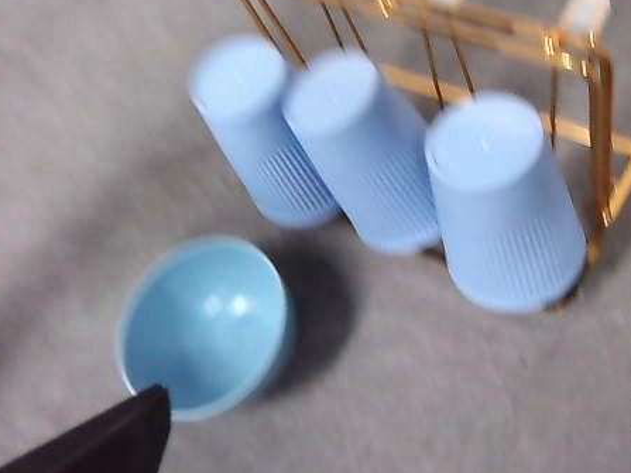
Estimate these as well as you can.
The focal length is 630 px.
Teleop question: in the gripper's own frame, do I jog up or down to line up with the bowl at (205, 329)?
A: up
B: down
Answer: B
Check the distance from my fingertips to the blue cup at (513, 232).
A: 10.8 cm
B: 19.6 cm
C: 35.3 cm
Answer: B
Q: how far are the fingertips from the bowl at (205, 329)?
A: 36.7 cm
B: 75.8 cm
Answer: A
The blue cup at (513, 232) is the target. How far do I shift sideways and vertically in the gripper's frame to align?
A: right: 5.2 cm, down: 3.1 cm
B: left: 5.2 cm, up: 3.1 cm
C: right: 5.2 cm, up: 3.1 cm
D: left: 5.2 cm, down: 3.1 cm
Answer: A
